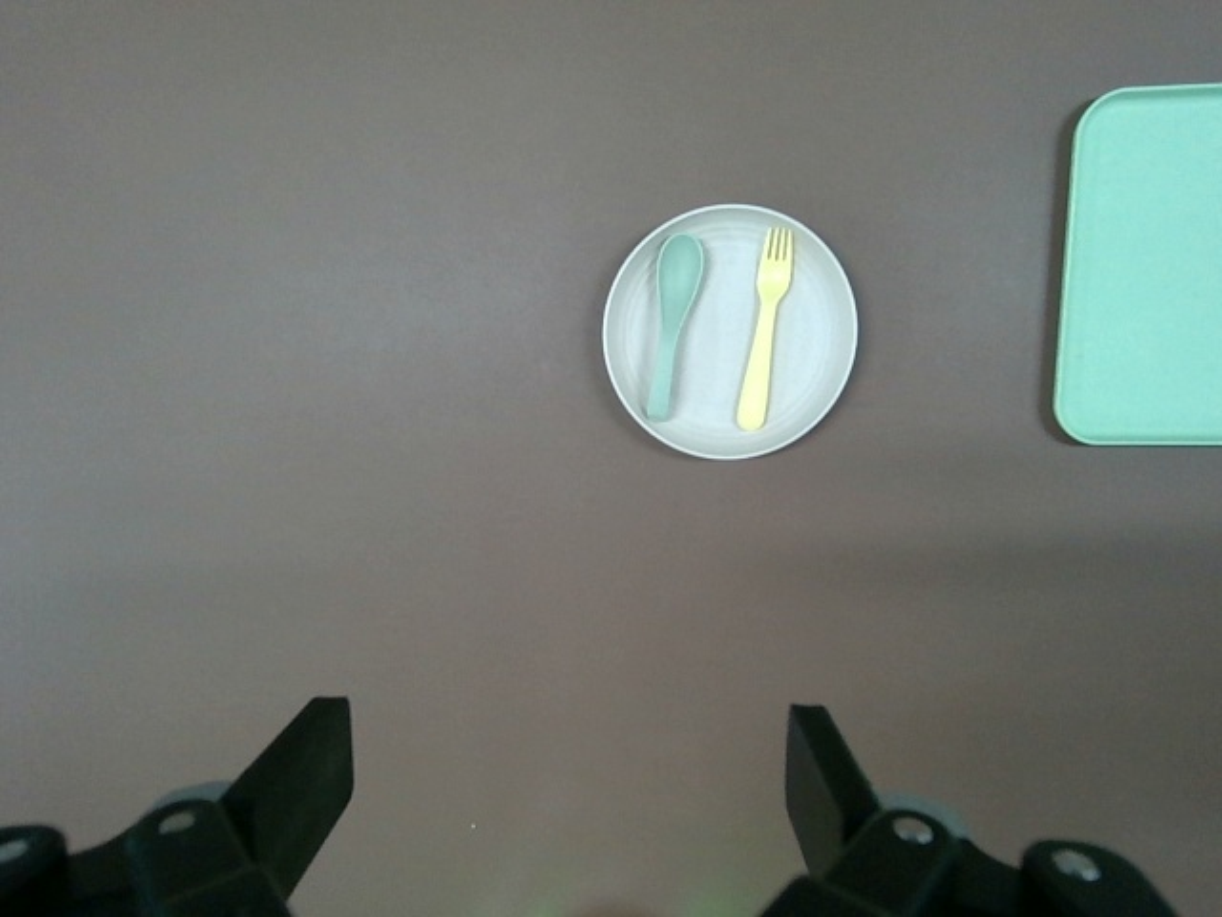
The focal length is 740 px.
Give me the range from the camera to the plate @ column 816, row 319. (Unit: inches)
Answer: 23.4 in
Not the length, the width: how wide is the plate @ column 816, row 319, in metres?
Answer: 0.201 m
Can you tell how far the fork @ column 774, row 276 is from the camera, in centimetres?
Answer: 58.8 cm
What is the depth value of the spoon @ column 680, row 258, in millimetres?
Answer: 589 mm
